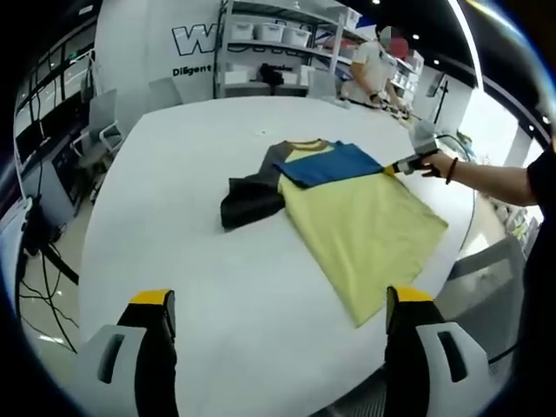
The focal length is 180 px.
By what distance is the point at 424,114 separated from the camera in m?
3.11

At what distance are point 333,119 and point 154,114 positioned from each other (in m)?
0.89

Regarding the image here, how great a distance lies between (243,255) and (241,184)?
0.379ft

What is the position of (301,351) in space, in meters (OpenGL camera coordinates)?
(0.020, -0.155, -0.155)

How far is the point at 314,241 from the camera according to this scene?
0.870ft

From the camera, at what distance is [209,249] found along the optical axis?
235 mm

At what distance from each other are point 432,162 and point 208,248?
491 millimetres

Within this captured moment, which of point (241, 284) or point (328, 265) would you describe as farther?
point (328, 265)

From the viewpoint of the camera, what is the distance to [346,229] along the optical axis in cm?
28.9

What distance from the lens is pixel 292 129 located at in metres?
0.58

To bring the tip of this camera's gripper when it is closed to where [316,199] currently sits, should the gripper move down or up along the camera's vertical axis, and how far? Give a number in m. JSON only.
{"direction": "up", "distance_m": 0.067}

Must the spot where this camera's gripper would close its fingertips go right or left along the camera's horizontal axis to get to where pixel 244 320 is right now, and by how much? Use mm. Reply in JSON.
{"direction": "left", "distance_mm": 40}

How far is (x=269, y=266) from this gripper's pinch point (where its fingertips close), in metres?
0.11

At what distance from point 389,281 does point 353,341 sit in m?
0.11

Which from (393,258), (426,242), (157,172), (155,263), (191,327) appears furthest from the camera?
(157,172)

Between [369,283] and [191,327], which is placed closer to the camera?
[191,327]

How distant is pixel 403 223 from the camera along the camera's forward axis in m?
0.32

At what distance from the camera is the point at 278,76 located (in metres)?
1.86

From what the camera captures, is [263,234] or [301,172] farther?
[301,172]

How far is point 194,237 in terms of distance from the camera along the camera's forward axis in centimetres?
24.4

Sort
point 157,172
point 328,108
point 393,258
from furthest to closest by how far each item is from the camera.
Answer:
point 328,108
point 157,172
point 393,258

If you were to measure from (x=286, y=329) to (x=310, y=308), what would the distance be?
0.04 metres

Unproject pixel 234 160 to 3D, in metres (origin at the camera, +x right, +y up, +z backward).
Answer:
(-0.108, 0.109, -0.401)

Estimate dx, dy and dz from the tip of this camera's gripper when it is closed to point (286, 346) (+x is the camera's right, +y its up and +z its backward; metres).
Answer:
(0.007, -0.098, -0.034)

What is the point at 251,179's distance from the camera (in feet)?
1.08

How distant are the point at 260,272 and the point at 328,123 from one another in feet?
2.23

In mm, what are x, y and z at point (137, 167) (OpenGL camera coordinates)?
(-364, 103, -350)
